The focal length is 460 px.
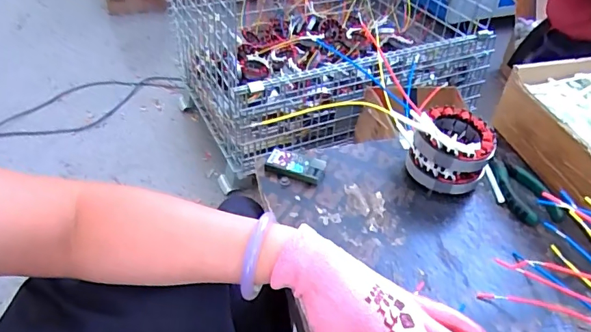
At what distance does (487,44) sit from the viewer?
1.276m

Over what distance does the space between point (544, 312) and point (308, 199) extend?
0.829ft

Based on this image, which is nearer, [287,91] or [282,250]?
[282,250]

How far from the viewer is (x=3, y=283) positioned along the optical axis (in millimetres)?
1041

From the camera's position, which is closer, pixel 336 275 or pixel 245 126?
pixel 336 275

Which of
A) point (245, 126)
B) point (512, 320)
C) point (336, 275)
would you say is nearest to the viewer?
point (336, 275)

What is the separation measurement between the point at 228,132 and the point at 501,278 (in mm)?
925

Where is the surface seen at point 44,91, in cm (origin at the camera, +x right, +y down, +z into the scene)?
(-90.3, -26.7, 166.6)

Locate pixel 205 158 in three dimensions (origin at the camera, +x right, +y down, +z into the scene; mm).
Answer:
(-277, -22, 1423)

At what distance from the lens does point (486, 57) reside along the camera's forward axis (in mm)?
1297

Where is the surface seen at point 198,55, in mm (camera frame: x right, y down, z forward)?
(-291, -332, 1393)

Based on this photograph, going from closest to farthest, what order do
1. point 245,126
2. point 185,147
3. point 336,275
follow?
point 336,275, point 245,126, point 185,147

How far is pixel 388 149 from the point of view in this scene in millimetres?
578

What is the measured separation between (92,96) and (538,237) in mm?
1530

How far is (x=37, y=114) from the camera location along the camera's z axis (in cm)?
157.9

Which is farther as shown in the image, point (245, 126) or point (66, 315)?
point (245, 126)

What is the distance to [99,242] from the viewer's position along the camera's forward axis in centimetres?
35.3

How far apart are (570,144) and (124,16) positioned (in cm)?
208.3

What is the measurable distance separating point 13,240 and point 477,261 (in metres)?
0.409

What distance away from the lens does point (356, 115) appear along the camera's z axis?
3.939ft

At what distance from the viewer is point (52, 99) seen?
5.359 feet

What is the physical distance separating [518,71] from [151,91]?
138.4cm

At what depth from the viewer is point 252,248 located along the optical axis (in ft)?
1.166
